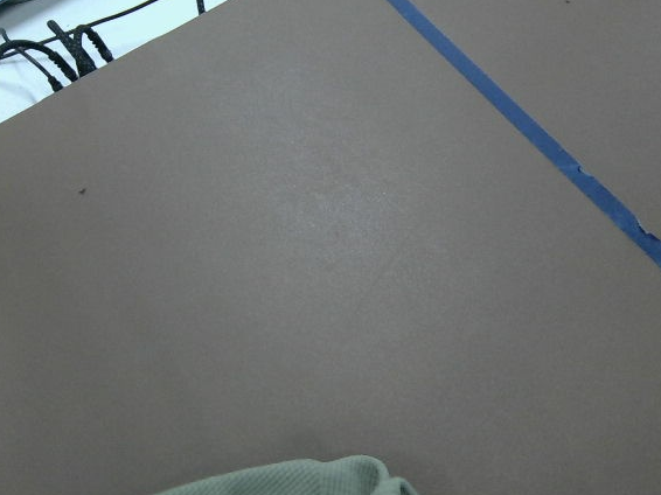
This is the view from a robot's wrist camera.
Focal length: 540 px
- farther from lens, the point at (595, 23) or the point at (47, 91): the point at (47, 91)
- measured depth of the point at (334, 476): 20.6 cm
- range delta the point at (14, 209) minus the point at (631, 485): 9.7 cm
- the point at (571, 42) depth value: 29.7 cm
